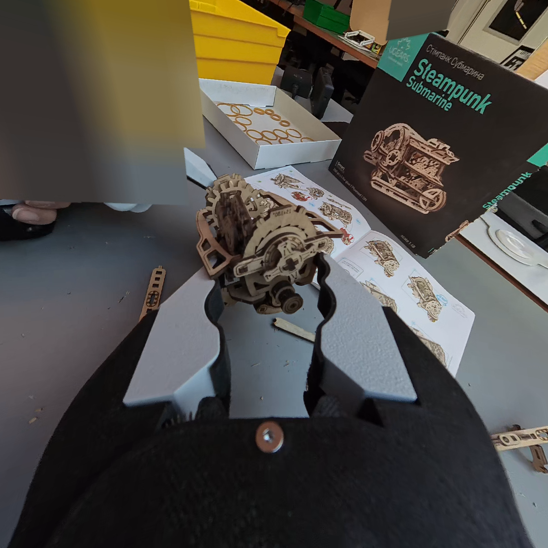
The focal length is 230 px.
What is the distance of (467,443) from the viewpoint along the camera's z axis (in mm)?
53

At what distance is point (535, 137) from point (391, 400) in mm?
269

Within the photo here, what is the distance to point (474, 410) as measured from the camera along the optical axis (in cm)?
5.9

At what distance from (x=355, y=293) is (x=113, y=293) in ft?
0.55

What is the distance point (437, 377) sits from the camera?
6.6 cm

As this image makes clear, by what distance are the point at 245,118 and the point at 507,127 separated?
1.130 feet

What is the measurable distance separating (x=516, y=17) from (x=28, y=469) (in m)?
5.06

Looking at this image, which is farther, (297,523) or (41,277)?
(41,277)

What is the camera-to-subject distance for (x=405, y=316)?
23.2 cm

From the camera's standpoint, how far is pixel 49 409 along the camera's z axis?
0.410 ft

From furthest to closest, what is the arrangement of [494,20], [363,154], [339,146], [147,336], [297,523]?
[494,20], [339,146], [363,154], [147,336], [297,523]

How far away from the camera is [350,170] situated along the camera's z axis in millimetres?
342

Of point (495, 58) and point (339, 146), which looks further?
point (495, 58)

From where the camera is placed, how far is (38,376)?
132 millimetres

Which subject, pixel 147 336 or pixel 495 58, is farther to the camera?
pixel 495 58

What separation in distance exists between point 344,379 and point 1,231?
23.0 centimetres

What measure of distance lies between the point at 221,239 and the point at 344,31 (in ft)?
8.06

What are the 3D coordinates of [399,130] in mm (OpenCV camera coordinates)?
(146, -168, 273)

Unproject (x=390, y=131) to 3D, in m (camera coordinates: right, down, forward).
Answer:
(0.140, -0.172, 0.281)

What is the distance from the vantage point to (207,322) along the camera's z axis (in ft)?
0.28

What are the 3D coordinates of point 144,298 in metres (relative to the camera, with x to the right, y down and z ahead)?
(-0.097, 0.018, 0.174)

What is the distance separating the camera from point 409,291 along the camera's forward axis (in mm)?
255

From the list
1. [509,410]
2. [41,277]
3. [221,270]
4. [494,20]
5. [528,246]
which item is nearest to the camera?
[221,270]
